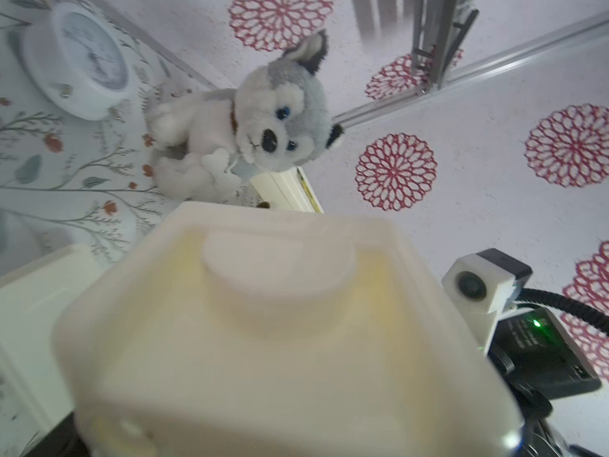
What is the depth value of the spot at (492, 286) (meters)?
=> Approximately 0.216 m.
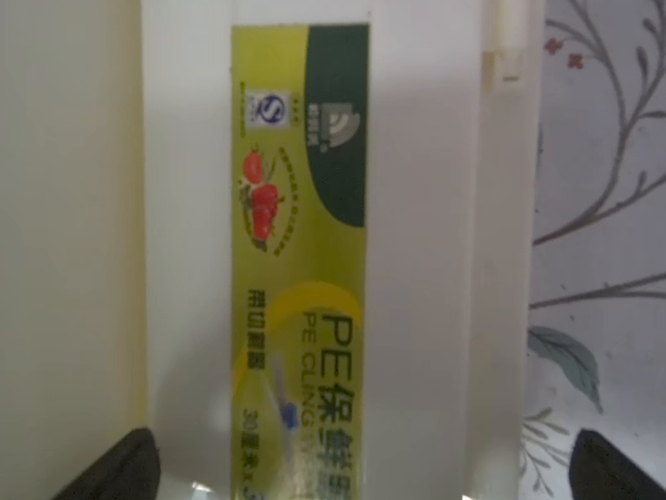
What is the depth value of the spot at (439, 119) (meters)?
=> Approximately 0.083 m.
